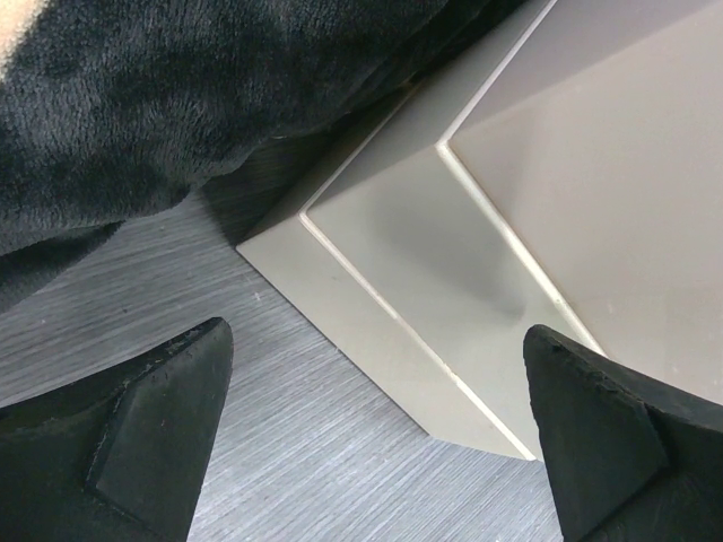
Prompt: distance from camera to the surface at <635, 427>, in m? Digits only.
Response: 0.080

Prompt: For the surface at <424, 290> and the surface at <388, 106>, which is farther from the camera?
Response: surface at <388, 106>

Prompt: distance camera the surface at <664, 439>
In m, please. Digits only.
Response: 0.072

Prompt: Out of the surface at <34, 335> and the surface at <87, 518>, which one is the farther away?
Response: surface at <34, 335>

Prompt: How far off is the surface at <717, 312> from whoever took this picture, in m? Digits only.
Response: 0.108

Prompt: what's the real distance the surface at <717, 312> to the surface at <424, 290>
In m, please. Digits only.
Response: 0.091

